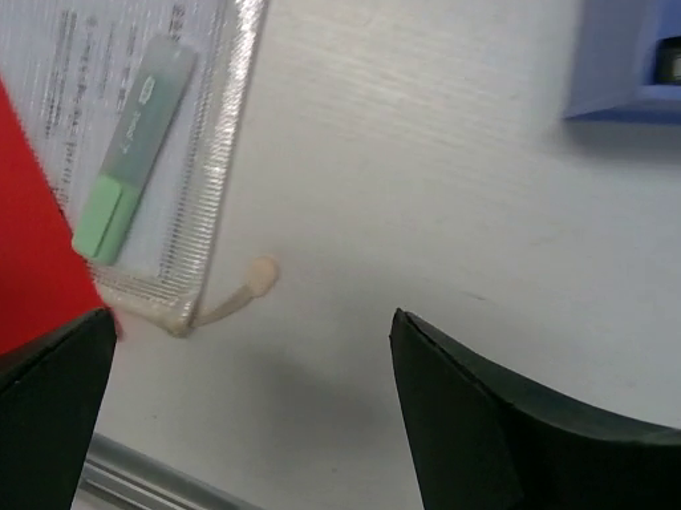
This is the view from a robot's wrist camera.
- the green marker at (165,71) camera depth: 0.25 meters
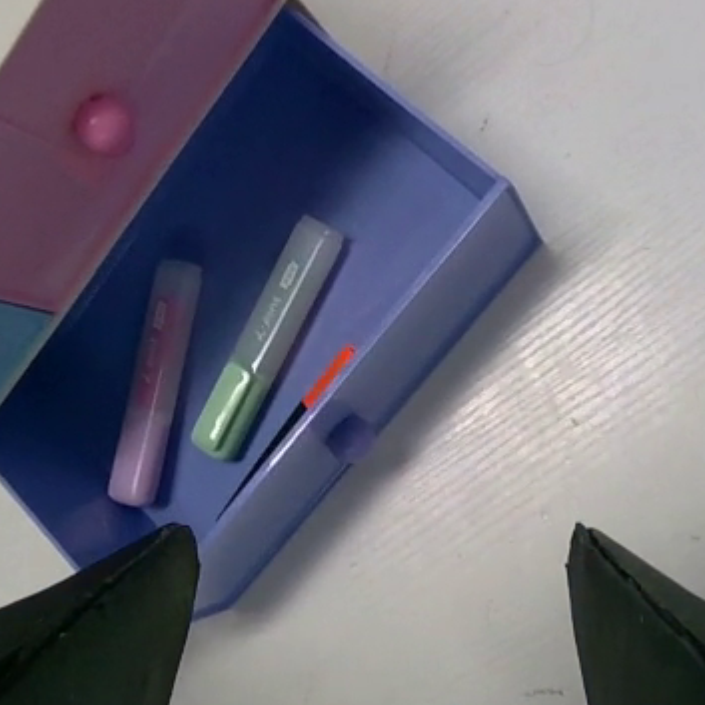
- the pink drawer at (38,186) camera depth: 0.26 meters
